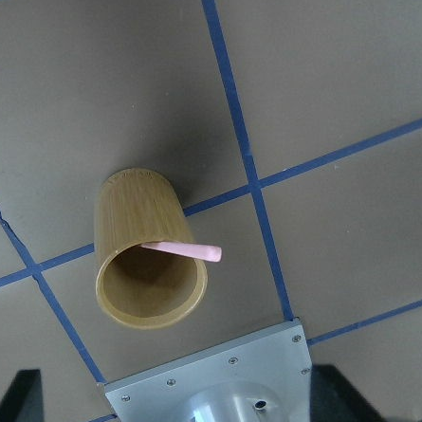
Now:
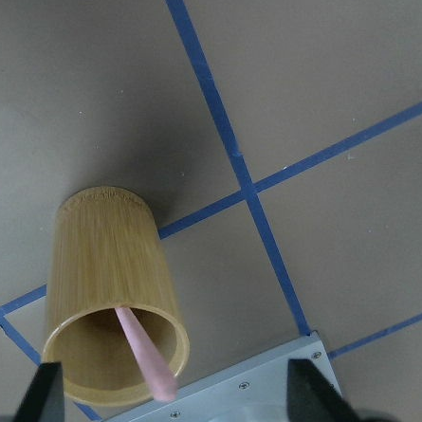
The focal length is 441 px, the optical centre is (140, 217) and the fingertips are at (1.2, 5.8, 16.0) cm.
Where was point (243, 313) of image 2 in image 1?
[238, 293]
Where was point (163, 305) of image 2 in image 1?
[193, 247]
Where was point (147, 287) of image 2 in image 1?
[181, 233]
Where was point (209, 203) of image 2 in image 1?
[222, 192]
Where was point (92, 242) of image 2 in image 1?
[137, 201]
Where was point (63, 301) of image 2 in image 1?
[115, 236]
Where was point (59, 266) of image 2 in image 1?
[109, 218]
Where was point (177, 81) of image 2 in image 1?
[210, 91]
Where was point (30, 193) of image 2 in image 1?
[83, 168]
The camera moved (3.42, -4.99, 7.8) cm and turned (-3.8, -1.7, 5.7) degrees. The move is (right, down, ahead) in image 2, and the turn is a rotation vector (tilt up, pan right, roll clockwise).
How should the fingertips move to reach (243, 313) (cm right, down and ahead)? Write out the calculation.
Match in image 1: (238, 293)
Lens distortion: small
With the camera's turn undone = (238, 293) rotated by (3.8, 1.7, -5.7) degrees = (257, 253)
Disparity in y = 253 − 313 = -60 px
Pixels from centre = 253 − 217 = 36 px
Depth = (focal length × move down − pixels from centre × move ahead) ÷ disparity = (441 × (-4.99) − 36 × 7.8) ÷ (-60) = (-2200.59 − 280.8) ÷ (-60) = -2481.39 ÷ (-60) = 41.4 cm
Right of the camera = (x − centre x) × depth ÷ focal length = (243 − 140) × 41.4 ÷ 441 = 9.7 cm
Down from the camera = (y − centre y) × depth ÷ focal length = (313 − 217) × 41.4 ÷ 441 = 9.0 cm
Offset = (right, down, depth) − fingertips = (9.7, 9.0, 41.4) − (1.2, 5.8, 16.0) = (8.5, 3.2, 25.4) cm
Would closing now pinch that exact spot? no
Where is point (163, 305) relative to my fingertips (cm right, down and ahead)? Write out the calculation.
Match in image 1: (193, 247)
Lens distortion: small
With the camera's turn undone = (193, 247) rotated by (3.8, 1.7, -5.7) degrees = (207, 212)
Disparity in y = 212 − 305 = -93 px
Pixels from centre = 212 − 217 = -5 px
Depth = (focal length × move down − pixels from centre × move ahead) ÷ disparity = (441 × (-4.99) − (-5) × 7.8) ÷ (-93) = (-2200.59 − (-39)) ÷ (-93) = -2161.59 ÷ (-93) = 23.2 cm
Right of the camera = (x − centre x) × depth ÷ focal length = (163 − 140) × 23.2 ÷ 441 = 1.2 cm
Down from the camera = (y − centre y) × depth ÷ focal length = (305 − 217) × 23.2 ÷ 441 = 4.6 cm
Offset = (right, down, depth) − fingertips = (1.2, 4.6, 23.2) − (1.2, 5.8, 16.0) = (0.0, -1.2, 7.2) cm
Would closing now pinch that exact spot? no
